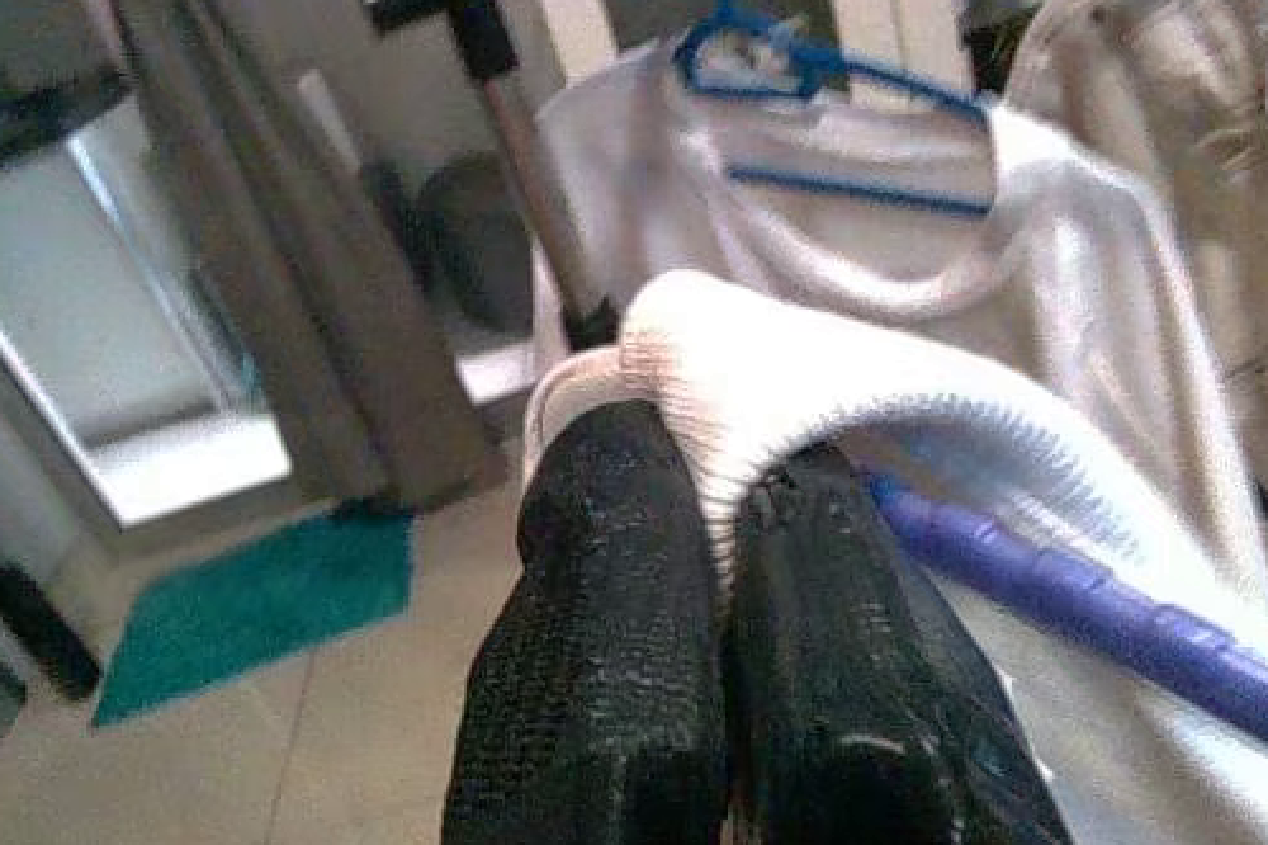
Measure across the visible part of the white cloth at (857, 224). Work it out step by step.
Actual size ~ 32.6 cm
Endpoints: (561, 94), (1216, 383)
Size in pixels = sqrt((1216 - 561)**2 + (383 - 94)**2) = 716 px
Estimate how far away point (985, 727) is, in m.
0.063
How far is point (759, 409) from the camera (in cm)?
8.2
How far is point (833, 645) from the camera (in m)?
0.064
